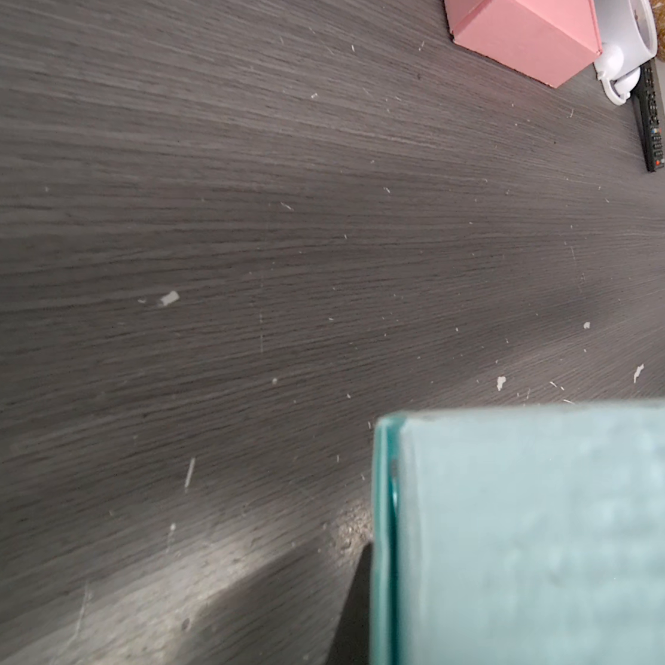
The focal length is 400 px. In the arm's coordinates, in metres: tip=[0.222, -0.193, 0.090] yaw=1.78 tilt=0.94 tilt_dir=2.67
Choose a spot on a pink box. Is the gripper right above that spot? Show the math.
Pink box: pixel (535, 34)
Going straight down, the gripper lands at: (263, 519)
Error right in the picture ≈ 0.162 m
Error up in the picture ≈ 0.286 m
Picture right, in the arm's axes = (cos(yaw), sin(yaw)) = (cos(1.78), sin(1.78)) = (-0.208, 0.978)
Picture up, in the arm's axes = (-sin(yaw), cos(yaw)) = (-0.978, -0.208)
Move = error right × picture right + error up × picture up = 0.162 × (-0.208, 0.978) + 0.286 × (-0.978, -0.208) = (-0.313, 0.099) m
Goal = tip + move = (0.222, -0.193) + (-0.313, 0.099) = (-0.091, -0.094) m
Distance to move = √((-0.313)² + 0.099²) = 0.328 m
Lined up (within 0.02 m)? 0.328 ≥ 0.02, so no
